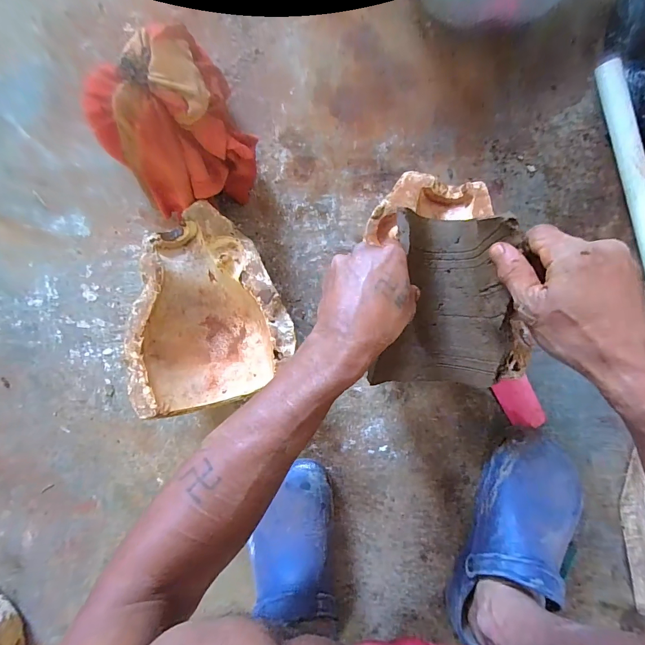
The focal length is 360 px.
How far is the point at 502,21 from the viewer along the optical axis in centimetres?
44.9

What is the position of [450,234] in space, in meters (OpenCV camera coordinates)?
(0.146, -0.101, 0.408)

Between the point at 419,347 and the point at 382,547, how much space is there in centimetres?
28.6

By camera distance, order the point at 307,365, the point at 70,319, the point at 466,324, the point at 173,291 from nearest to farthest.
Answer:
the point at 307,365 < the point at 466,324 < the point at 173,291 < the point at 70,319

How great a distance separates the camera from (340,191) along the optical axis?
0.48 meters

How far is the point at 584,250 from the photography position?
25.4cm

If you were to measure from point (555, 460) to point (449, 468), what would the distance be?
4.88 inches

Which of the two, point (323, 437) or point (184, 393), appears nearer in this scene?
point (184, 393)

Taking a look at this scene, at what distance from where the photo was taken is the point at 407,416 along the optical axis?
48.2 centimetres

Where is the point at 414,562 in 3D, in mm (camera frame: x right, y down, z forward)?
(125, 326, 486)

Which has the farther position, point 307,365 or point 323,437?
point 323,437

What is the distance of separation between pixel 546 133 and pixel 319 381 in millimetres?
437

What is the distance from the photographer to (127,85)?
0.36 m

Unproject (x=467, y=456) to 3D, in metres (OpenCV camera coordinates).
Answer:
(0.193, 0.178, 0.476)

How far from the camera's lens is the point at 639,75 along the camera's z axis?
1.357ft

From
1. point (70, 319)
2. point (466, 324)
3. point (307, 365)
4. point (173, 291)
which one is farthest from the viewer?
point (70, 319)

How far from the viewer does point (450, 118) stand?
46.4cm

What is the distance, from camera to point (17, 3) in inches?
19.28

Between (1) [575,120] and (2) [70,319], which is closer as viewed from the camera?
(1) [575,120]

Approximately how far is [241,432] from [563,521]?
39.9cm

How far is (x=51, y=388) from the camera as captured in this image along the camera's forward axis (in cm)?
51.1

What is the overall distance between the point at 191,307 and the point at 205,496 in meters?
0.26

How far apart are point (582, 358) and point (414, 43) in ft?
1.45
